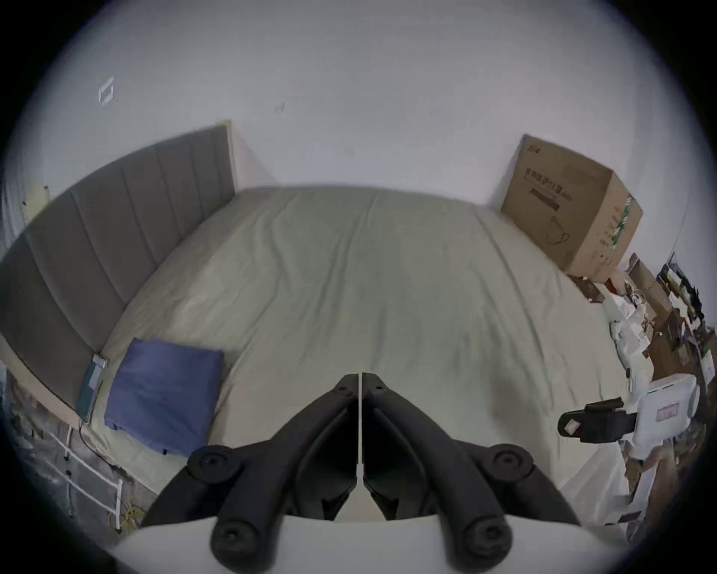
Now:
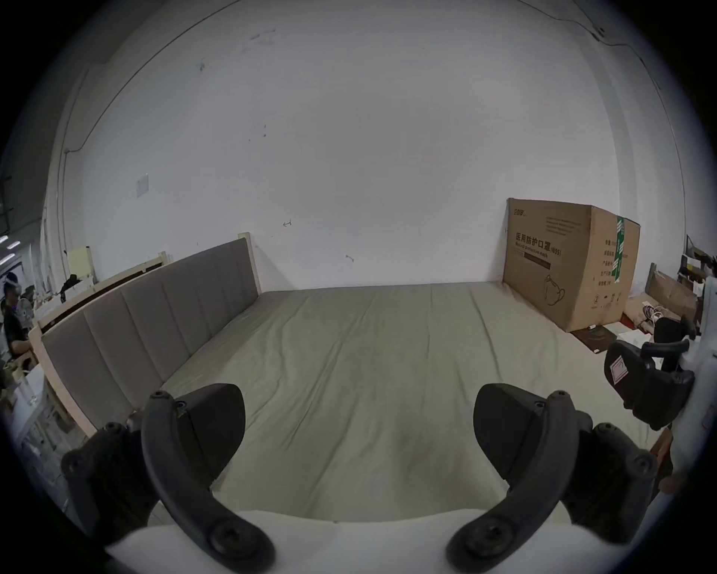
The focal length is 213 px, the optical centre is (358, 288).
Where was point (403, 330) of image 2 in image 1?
[416, 234]
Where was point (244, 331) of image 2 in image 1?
[222, 230]
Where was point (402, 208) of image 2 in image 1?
[417, 112]
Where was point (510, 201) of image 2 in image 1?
[526, 137]
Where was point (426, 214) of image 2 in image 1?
[441, 124]
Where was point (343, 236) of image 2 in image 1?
[345, 130]
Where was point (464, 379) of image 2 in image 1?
[493, 295]
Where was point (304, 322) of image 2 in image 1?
[297, 217]
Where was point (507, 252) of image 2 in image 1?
[512, 184]
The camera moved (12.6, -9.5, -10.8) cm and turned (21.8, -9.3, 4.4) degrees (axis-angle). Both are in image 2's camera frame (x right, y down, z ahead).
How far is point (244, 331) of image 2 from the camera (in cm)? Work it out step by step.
Same point in image 1: (222, 230)
Lens distortion: too large to triangulate
Depth ≈ 80.1 cm
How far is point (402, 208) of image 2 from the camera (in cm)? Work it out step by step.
Same point in image 1: (417, 112)
Lens distortion: too large to triangulate
Depth ≈ 103.3 cm
